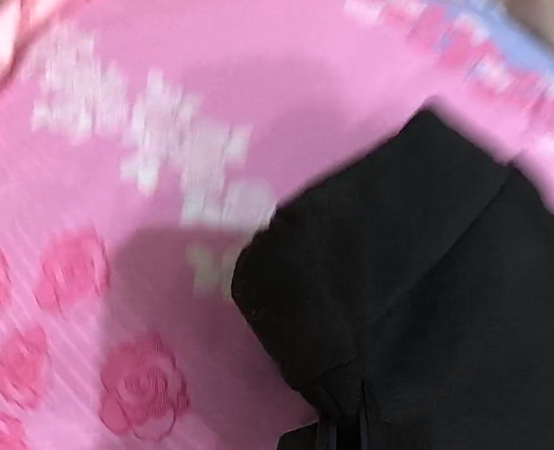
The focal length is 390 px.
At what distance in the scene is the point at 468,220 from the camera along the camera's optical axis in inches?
6.44

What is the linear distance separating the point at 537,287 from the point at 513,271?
0.68 inches

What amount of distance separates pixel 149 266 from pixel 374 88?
0.174 m

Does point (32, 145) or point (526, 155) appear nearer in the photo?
point (32, 145)

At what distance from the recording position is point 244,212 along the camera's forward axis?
0.575ft

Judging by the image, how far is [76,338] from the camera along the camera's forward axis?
138 millimetres

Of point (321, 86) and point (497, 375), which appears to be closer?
point (497, 375)

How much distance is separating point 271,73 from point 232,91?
3.1 cm

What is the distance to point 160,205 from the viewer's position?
6.79 inches

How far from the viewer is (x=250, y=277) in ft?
0.453

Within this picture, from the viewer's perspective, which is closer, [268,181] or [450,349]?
[450,349]

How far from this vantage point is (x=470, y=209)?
0.167m

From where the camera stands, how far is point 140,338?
0.465ft

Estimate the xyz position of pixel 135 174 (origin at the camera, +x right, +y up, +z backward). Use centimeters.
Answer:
(-6.8, 2.6, -17.9)

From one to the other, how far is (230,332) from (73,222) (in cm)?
8.9

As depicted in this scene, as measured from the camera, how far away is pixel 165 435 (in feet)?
0.407

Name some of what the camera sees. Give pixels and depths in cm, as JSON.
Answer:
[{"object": "pink rose bedsheet", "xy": [46, 286], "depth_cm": 14.7}, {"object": "black pants", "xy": [525, 331], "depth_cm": 14.4}]

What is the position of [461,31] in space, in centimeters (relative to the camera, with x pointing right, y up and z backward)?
(16.4, 19.7, -32.0)
